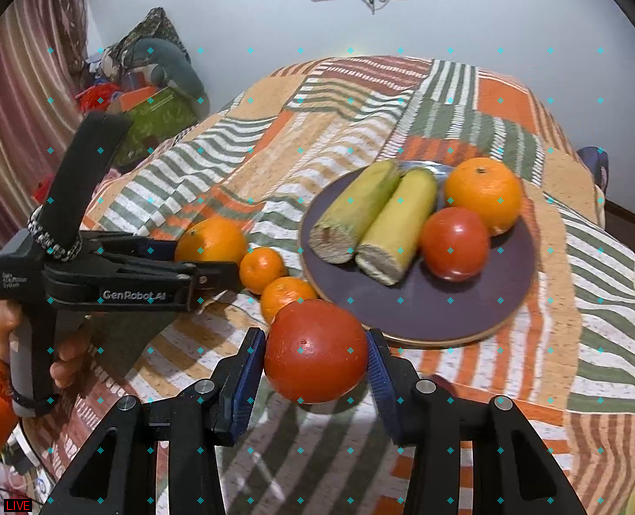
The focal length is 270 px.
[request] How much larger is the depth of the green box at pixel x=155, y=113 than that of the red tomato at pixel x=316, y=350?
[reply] 39.0 in
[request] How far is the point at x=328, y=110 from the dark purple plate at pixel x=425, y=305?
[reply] 12.6 in
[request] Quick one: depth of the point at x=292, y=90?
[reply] 15.8 in
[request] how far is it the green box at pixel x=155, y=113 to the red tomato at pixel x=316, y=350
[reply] 60.5 in
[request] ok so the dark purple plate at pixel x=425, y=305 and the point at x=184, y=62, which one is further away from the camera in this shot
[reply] The point at x=184, y=62
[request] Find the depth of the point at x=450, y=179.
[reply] 7.5 in
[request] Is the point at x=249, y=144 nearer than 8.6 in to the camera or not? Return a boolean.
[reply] False
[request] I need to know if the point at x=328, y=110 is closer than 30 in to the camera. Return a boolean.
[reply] True
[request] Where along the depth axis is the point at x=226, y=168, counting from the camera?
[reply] 13.4 in
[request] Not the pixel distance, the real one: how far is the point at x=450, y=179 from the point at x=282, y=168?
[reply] 7.7 in
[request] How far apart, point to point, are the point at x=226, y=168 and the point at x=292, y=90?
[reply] 7.7 in
